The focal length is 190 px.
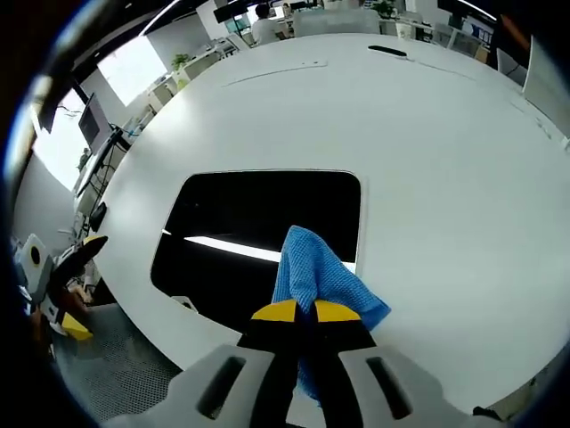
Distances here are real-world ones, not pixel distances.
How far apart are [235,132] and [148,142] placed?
40.7 cm

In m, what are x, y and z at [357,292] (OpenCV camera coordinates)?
(0.039, 0.047, 0.105)

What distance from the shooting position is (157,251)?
0.191m

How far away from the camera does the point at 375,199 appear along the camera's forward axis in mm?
154

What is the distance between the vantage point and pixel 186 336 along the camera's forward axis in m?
0.136

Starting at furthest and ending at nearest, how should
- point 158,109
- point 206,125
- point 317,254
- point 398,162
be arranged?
1. point 158,109
2. point 206,125
3. point 398,162
4. point 317,254

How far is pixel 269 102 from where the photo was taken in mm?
282

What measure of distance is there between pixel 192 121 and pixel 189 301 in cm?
38.7

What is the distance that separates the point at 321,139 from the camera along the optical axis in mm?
204

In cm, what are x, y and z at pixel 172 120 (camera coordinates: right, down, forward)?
(-36.8, -28.8, 41.9)

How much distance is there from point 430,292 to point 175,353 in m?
0.250

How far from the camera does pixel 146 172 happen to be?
309mm

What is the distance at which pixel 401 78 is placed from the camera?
25.2 centimetres

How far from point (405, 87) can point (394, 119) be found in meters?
0.126

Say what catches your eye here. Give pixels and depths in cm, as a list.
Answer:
- cloth (316, 276): 10.9 cm

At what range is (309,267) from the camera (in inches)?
4.27

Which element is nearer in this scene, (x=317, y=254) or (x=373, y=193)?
(x=317, y=254)

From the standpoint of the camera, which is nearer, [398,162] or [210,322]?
[210,322]
